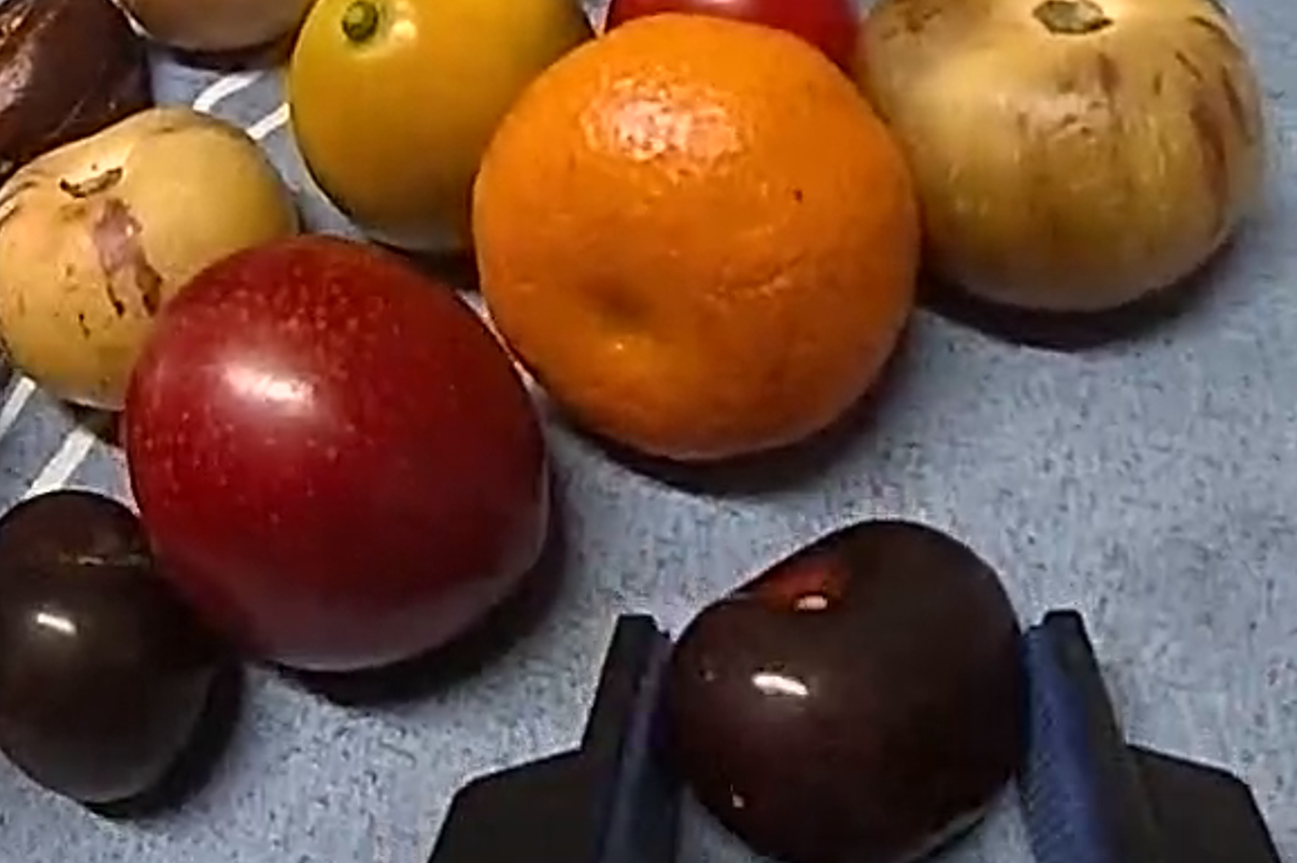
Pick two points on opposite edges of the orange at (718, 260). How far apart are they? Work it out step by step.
True span ~ 4.3 cm
Endpoints: (556, 66), (844, 411)
Span in the image = sqrt((844 - 556)**2 + (411 - 66)**2) = 449 px
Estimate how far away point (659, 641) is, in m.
0.114
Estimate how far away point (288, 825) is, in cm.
12.2
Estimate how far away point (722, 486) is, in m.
0.143
